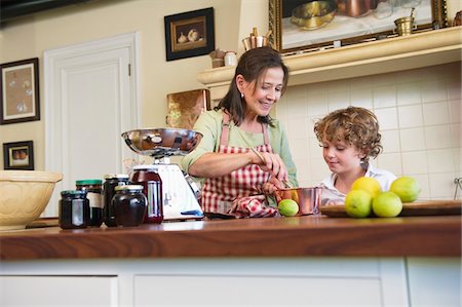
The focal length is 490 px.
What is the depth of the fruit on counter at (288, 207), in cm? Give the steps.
Opposite edges: (277, 207), (298, 207)
True size: about 4.9 cm
Size in pixels = 298 - 277 = 21 px
Distance from the camera = focal length * true size / size in pixels = 490 * 4.9 / 21 = 114.3 cm
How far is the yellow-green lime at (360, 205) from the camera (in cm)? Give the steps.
Opposite edges: (358, 189), (358, 217)
True size: about 4.7 cm
Size in pixels = 217 - 189 = 28 px
Distance from the camera = focal length * true size / size in pixels = 490 * 4.7 / 28 = 82.2 cm
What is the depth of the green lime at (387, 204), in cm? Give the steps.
Opposite edges: (371, 204), (402, 204)
True size: about 5.0 cm
Size in pixels = 402 - 371 = 31 px
Distance from the camera = focal length * true size / size in pixels = 490 * 5.0 / 31 = 79.0 cm
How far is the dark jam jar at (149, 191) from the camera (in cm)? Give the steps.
Opposite edges: (145, 167), (148, 223)
True size: about 11.9 cm
Size in pixels = sqrt((148 - 145)^2 + (223 - 167)^2) = 56 px
Distance from the camera = focal length * true size / size in pixels = 490 * 11.9 / 56 = 104.1 cm
